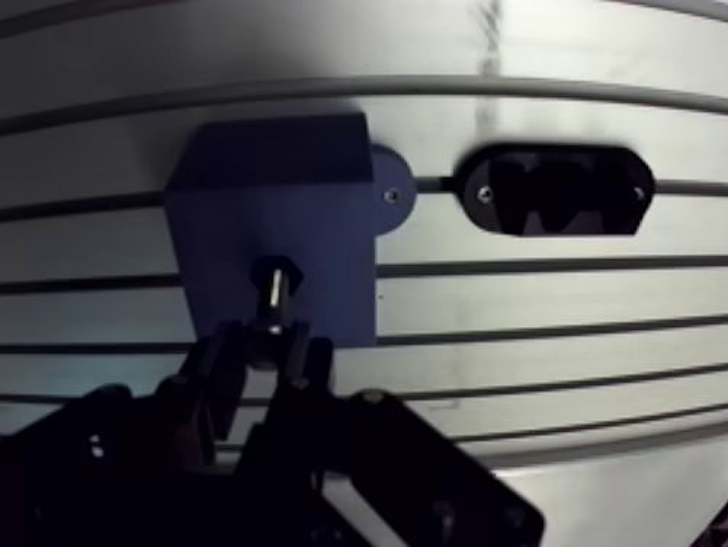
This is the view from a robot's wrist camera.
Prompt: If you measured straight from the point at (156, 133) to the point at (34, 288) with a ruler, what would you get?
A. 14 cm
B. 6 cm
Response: A

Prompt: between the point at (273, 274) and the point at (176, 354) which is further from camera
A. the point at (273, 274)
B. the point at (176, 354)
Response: B

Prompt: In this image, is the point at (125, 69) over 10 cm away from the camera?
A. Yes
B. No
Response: A

